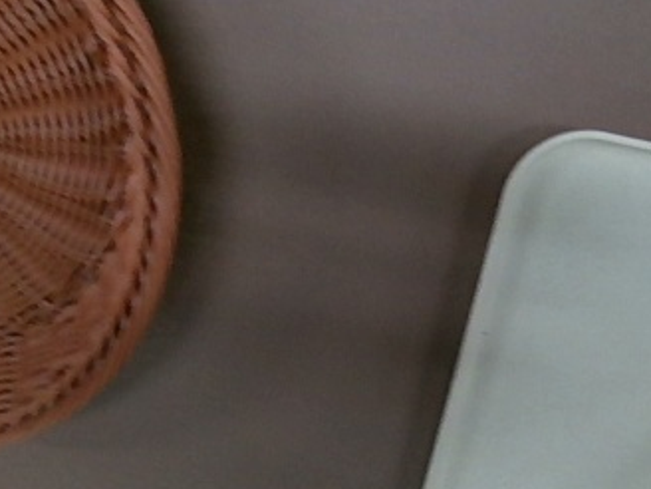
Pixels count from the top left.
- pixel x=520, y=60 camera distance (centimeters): 32.6
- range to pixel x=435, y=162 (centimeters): 34.3
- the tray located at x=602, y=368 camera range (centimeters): 35.9
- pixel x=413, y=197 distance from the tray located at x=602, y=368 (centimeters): 12.1
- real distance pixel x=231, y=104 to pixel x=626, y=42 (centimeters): 17.0
